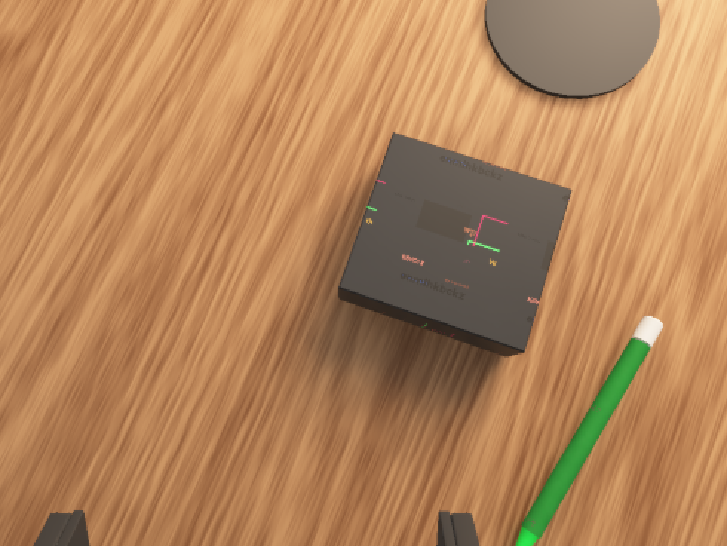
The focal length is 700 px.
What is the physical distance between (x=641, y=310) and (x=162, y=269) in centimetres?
24.4

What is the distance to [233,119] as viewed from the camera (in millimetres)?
370

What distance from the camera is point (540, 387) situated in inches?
13.79

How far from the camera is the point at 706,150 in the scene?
37.4 centimetres

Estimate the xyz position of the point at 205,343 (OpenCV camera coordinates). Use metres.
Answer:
(-0.079, 0.035, 0.350)

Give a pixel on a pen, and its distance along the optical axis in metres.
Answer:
(586, 436), 0.337 metres

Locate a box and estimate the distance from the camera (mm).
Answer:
(454, 245), 322 mm

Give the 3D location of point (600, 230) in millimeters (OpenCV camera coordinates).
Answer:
(122, -22, 365)

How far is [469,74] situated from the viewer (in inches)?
14.88

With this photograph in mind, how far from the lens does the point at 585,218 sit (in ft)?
1.199

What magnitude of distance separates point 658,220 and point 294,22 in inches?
8.68

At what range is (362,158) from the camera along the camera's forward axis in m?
0.368

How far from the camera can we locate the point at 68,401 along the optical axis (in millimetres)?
343

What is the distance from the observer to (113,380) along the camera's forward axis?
34.6 centimetres

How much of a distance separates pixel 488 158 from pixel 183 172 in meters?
0.162

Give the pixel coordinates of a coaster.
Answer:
[571, 18]
